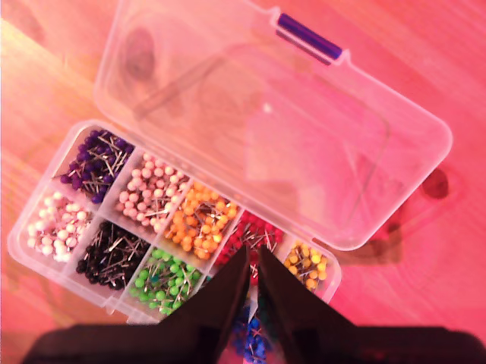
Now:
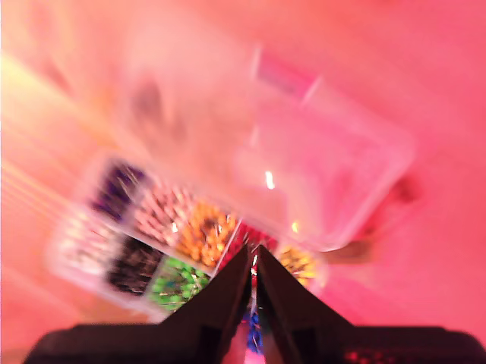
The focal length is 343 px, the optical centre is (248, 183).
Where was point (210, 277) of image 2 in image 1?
[204, 274]
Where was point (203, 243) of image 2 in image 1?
[196, 232]
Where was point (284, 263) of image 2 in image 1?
[291, 261]
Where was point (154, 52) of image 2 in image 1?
[151, 6]
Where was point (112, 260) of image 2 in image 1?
[88, 247]
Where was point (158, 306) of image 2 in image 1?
[140, 303]
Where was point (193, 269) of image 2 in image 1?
[183, 263]
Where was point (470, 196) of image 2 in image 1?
out of view
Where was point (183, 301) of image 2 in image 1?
[171, 298]
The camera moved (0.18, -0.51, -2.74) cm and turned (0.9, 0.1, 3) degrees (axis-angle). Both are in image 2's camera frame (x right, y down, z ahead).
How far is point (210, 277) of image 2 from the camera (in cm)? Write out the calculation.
Match in image 1: (204, 274)
Lens distortion: small
Corrected for the turn = (204, 274) rotated by (-0.9, -0.1, -3) degrees = (208, 282)
Disparity in y = 282 - 277 = 5 px, too small to triangulate
Depth by eye ≈ 17.9 cm
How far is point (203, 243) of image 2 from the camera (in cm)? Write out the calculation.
Match in image 1: (196, 232)
Lens distortion: small
Corrected for the turn = (196, 232) rotated by (-0.9, -0.1, -3) degrees = (198, 240)
Disparity in x = 198 - 203 = -5 px, too small to triangulate
Depth by eye ≈ 18.0 cm
